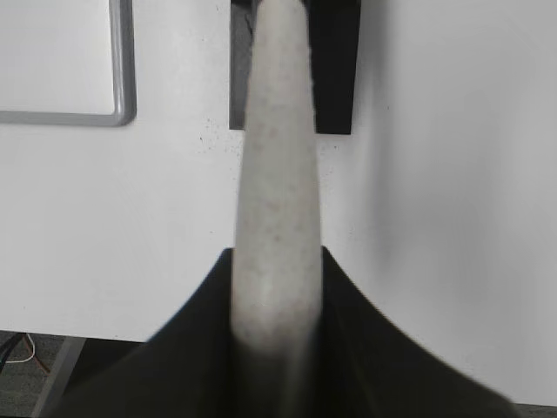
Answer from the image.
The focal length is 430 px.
the black stand near (x=335, y=70) camera distance (m): 0.266
point (x=150, y=108) camera distance (m): 0.284
point (x=11, y=116) camera distance (m): 0.287
point (x=149, y=366) camera distance (m): 0.067
point (x=143, y=94) camera distance (m): 0.282
